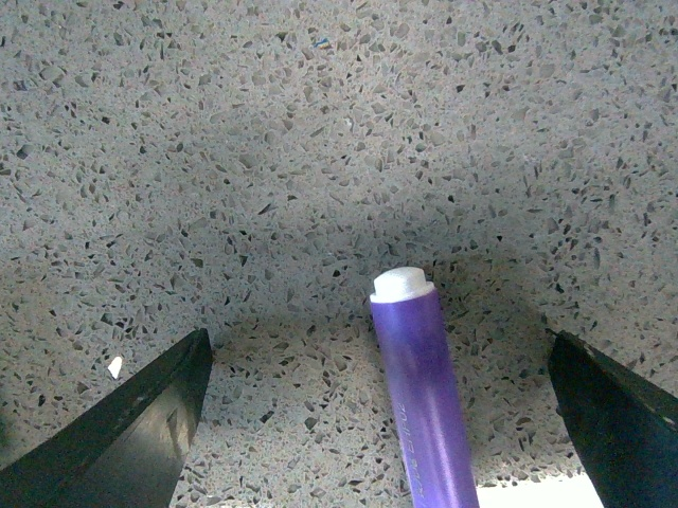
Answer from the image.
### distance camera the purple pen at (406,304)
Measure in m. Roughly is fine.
Approximately 0.09 metres.

